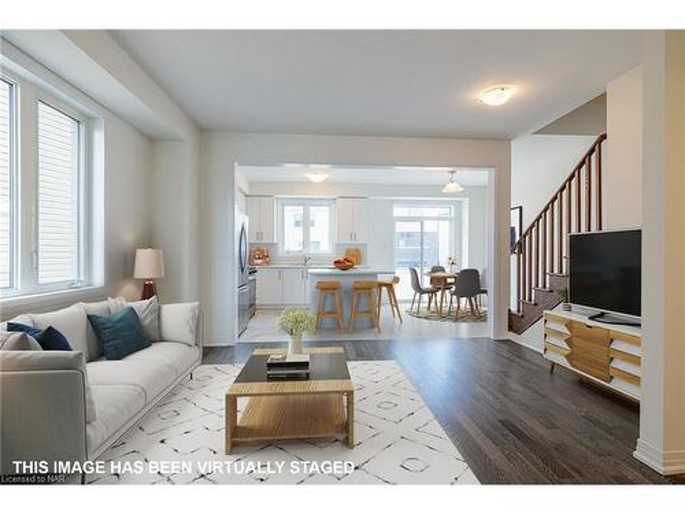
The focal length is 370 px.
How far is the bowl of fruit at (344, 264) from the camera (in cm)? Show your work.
Opposite edges: (333, 264), (354, 263)
Physical span ≈ 35.1 cm
Span in pixels = √((354 - 333)² + (264 - 263)²) = 21 px
Depth = focal length × physical span / span in pixels = 370 × 35.1 / 21 = 618.4 cm
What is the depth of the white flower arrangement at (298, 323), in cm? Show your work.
Opposite edges: (277, 321), (315, 321)
Physical span ≈ 29.1 cm
Span in pixels = 315 - 277 = 38 px
Depth = focal length × physical span / span in pixels = 370 × 29.1 / 38 = 283.3 cm
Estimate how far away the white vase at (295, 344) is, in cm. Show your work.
Opposite edges: (294, 334), (294, 355)
Physical span ≈ 15.6 cm
Span in pixels = 355 - 334 = 21 px
Depth = focal length × physical span / span in pixels = 370 × 15.6 / 21 = 274.9 cm
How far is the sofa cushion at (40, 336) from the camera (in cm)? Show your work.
Opposite edges: (7, 331), (66, 337)
Physical span ≈ 34.6 cm
Span in pixels = √((66 - 7)² + (337 - 331)²) = 59 px
Depth = focal length × physical span / span in pixels = 370 × 34.6 / 59 = 217.0 cm
